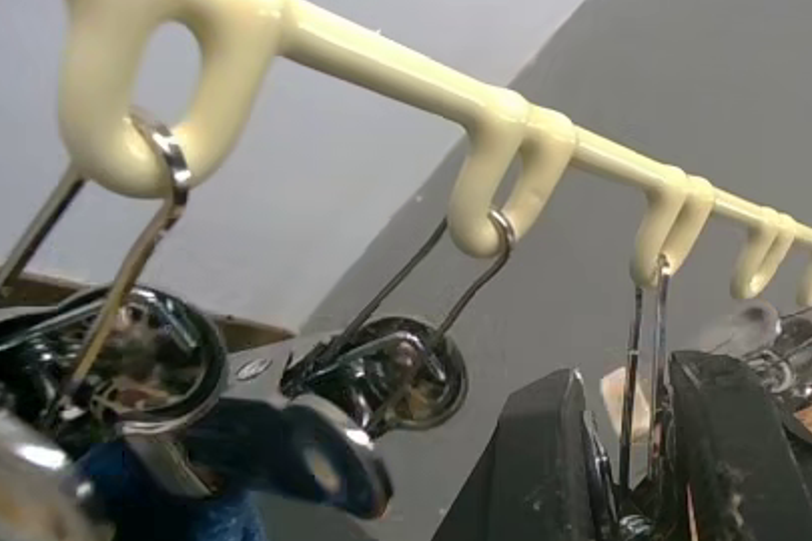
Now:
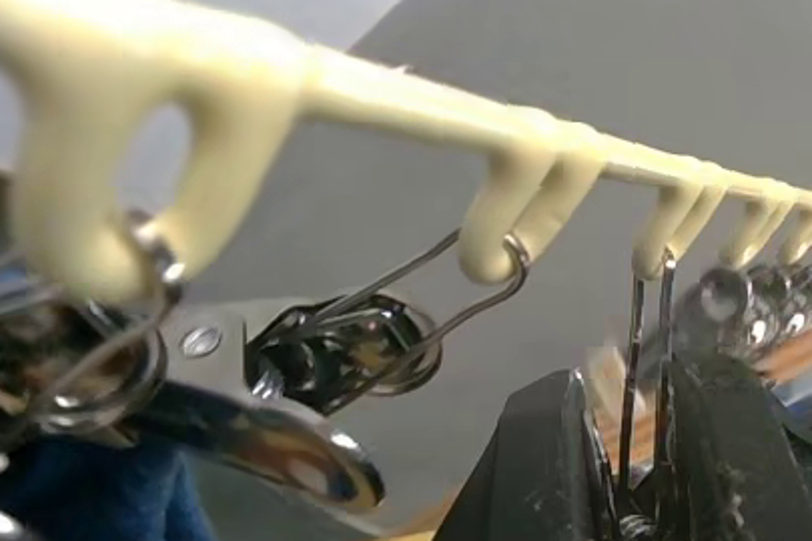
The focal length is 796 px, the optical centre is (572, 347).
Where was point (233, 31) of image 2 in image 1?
moved
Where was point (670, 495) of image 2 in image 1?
on the gripper
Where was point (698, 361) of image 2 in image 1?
on the gripper
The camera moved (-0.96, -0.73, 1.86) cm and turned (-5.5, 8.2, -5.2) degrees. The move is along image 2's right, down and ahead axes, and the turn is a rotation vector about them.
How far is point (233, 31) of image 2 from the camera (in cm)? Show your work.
Match in image 1: it moved, so can't triangulate
Depth ~ 6.1 cm
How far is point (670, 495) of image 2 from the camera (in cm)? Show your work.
Match in image 1: it moves with the camera, so can't triangulate
Depth ~ 9.2 cm
